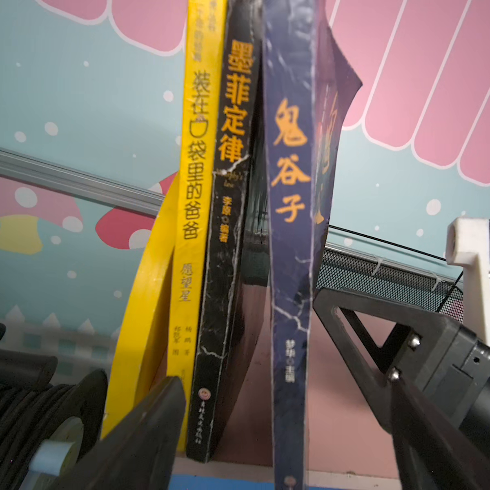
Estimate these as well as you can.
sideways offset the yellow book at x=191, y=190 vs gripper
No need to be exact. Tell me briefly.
About 4cm left, I think.
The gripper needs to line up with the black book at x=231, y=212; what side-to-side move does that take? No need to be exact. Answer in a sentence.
It comes to 2cm left.
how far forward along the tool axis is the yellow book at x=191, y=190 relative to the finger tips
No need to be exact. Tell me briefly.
About 5cm along the axis.
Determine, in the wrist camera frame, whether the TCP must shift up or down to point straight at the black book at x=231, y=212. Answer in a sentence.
It's up.
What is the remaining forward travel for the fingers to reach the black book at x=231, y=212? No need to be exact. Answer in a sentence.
It's 4cm.
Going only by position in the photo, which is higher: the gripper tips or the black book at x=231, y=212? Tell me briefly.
In the photo, the black book at x=231, y=212 appears higher than the gripper tips.
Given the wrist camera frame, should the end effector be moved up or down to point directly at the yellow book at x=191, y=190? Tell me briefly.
Should be up.
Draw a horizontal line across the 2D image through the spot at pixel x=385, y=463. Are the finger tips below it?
No.
